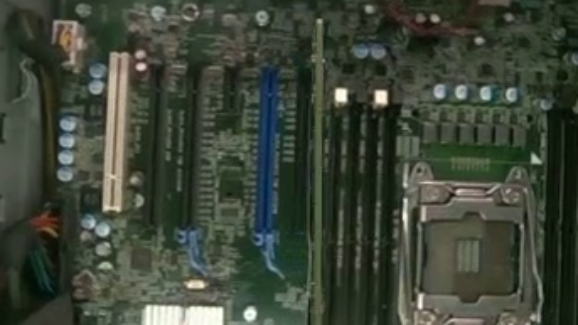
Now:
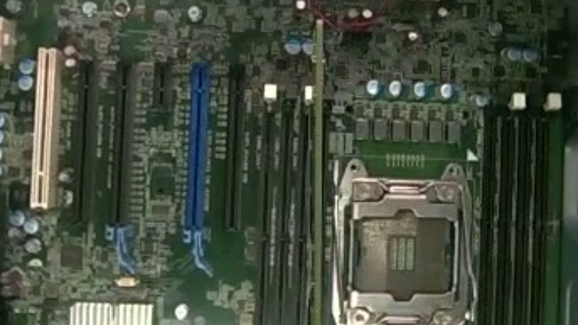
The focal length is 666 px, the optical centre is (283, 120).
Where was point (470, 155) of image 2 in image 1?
[534, 159]
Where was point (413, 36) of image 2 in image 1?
[479, 40]
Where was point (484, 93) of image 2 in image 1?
[548, 97]
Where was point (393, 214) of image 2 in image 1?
[460, 217]
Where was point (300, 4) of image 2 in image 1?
[369, 8]
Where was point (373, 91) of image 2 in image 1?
[439, 95]
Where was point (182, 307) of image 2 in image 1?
[251, 309]
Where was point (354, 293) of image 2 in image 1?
[421, 295]
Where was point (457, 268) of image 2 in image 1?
[522, 270]
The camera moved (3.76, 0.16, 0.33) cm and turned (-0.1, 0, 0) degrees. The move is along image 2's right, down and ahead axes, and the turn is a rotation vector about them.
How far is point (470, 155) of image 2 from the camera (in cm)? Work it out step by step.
Same point in image 1: (534, 159)
Lens distortion: small
Corrected for the turn = (534, 159) rotated by (0.1, 0, 0) degrees = (534, 158)
Shift in x = 534 − 470 = 64 px
Pixels from centre = 534 − 283 = 251 px
Depth = (focal length × move right − pixels from centre × move ahead) / shift = (666 × 3.76 − 251 × 0.33) / 64 = (2504.16 − 82.83) / 64 = 2421.33 / 64 = 37.8 cm
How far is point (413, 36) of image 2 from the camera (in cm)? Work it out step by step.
Same point in image 1: (479, 40)
Lens distortion: small
Corrected for the turn = (479, 40) rotated by (0.1, 0, 0) degrees = (479, 39)
Shift in x = 479 − 413 = 66 px
Pixels from centre = 479 − 283 = 196 px
Depth = (focal length × move right − pixels from centre × move ahead) / shift = (666 × 3.76 − 196 × 0.33) / 66 = (2504.16 − 64.68) / 66 = 2439.48 / 66 = 37.0 cm
